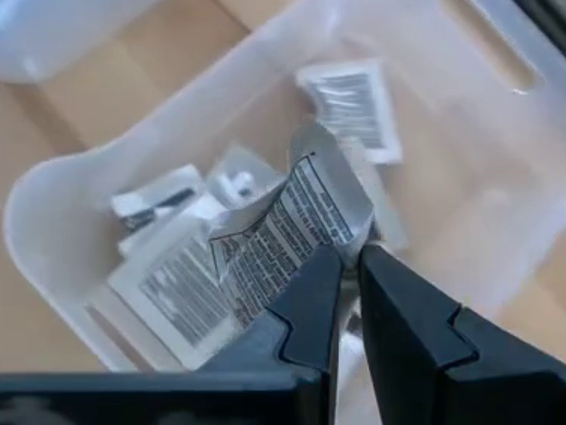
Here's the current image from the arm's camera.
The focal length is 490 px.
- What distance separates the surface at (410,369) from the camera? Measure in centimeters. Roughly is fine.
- 7 centimeters
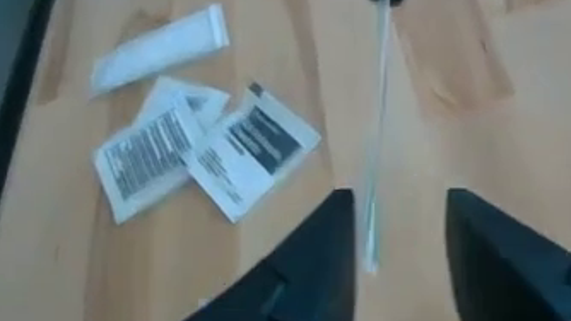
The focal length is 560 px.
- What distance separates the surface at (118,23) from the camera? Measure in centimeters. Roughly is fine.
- 37 centimeters
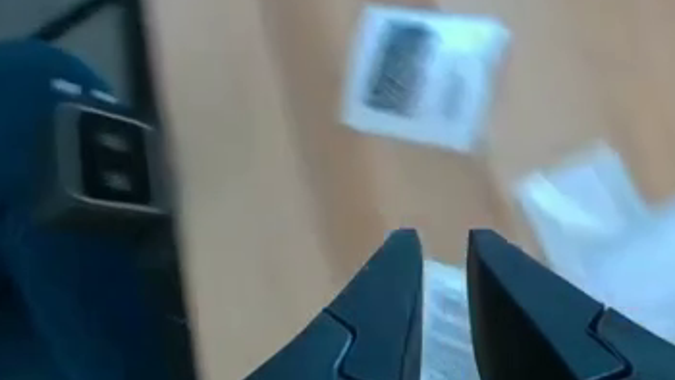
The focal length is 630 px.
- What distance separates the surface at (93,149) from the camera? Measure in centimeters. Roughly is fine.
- 26 centimeters
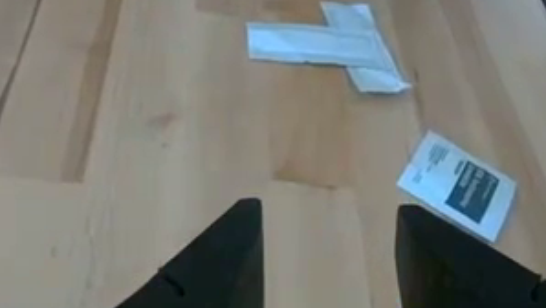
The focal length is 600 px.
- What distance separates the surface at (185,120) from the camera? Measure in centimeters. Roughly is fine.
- 31 centimeters
